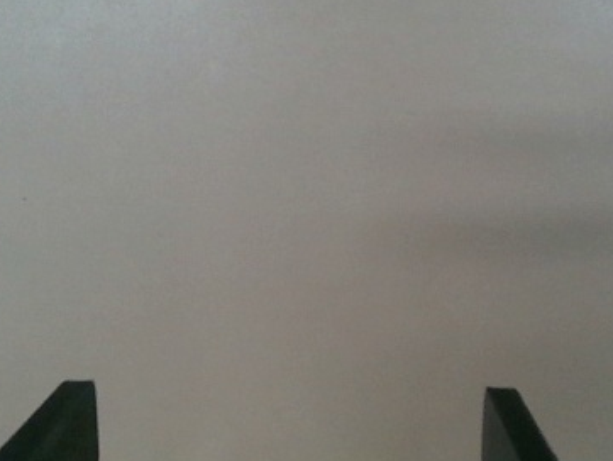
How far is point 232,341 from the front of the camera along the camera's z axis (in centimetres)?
67.6

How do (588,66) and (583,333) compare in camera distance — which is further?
(583,333)

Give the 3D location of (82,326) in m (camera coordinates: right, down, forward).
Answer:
(-0.225, 0.095, 0.676)

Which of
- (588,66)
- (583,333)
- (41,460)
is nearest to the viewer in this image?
(41,460)

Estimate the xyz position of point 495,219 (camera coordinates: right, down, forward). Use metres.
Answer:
(0.186, -0.011, 0.639)

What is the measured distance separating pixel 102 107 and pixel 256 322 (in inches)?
10.14

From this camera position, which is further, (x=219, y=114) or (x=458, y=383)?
(x=458, y=383)

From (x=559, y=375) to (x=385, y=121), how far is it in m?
0.320

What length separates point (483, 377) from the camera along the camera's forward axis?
681mm

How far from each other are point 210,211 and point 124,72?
0.154 m

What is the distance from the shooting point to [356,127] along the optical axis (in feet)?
2.034

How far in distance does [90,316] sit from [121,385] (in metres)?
0.079

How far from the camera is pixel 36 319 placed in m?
0.675

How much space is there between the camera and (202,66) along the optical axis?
1.997 ft

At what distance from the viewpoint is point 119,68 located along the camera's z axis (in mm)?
610

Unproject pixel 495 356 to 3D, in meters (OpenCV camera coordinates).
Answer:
(0.193, 0.128, 0.675)

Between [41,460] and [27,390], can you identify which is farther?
[27,390]

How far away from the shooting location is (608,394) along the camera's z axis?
68.3 centimetres

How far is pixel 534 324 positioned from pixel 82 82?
1.650 ft

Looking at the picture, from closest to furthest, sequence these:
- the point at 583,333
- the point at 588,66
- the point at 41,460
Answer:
the point at 41,460, the point at 588,66, the point at 583,333

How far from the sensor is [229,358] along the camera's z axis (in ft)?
2.235

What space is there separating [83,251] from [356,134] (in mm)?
291

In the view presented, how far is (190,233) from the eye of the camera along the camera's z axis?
0.649m
